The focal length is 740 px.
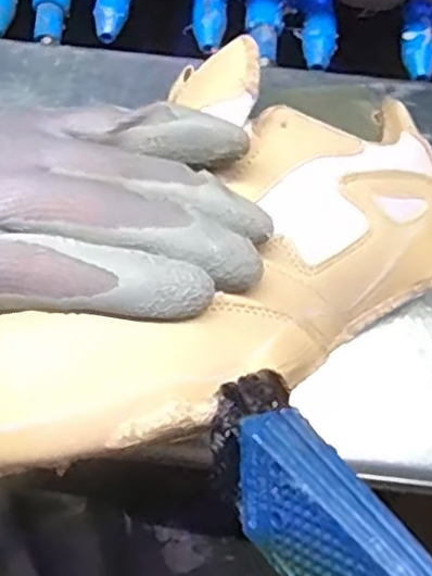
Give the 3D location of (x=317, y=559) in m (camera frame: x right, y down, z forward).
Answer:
(0.027, 0.073, 0.203)

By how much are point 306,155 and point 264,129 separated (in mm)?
20

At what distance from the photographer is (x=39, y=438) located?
0.21 meters

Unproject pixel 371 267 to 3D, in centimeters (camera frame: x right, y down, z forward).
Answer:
(6.2, -0.8, 30.1)

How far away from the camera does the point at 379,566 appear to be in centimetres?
18.6

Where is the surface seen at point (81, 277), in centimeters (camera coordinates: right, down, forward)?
(-4.0, -0.3, 21.4)

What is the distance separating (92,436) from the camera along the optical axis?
0.696ft

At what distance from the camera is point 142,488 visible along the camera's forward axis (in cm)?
48.4

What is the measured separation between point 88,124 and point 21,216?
0.05 meters

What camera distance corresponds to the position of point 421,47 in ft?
1.62

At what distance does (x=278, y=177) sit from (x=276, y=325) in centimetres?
6.8

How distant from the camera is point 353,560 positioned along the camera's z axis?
0.633 feet

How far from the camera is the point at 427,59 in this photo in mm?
496

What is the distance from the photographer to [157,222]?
22.8cm

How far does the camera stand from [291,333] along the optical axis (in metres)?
0.26
